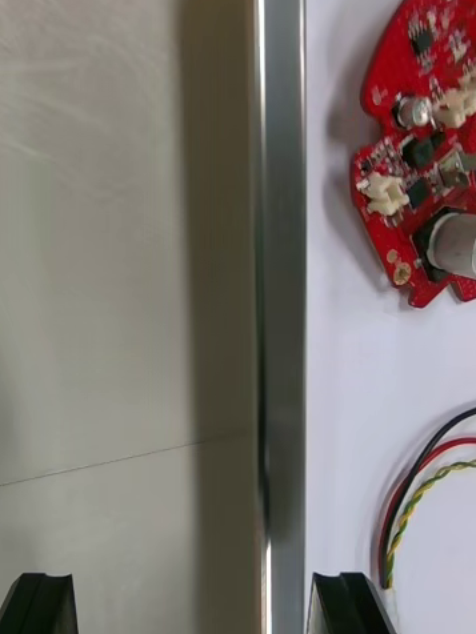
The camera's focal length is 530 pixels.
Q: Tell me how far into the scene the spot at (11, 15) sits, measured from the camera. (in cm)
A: Maybe 10.5 cm.
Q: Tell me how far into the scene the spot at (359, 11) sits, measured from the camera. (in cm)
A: Maybe 13.7 cm.
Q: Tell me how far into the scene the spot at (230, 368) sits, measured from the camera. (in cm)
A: Maybe 14.0 cm.
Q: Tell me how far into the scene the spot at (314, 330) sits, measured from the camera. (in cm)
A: Maybe 14.8 cm.
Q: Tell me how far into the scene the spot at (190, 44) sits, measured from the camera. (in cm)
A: Maybe 12.1 cm.
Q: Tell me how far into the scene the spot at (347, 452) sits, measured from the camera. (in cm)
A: Maybe 16.0 cm.
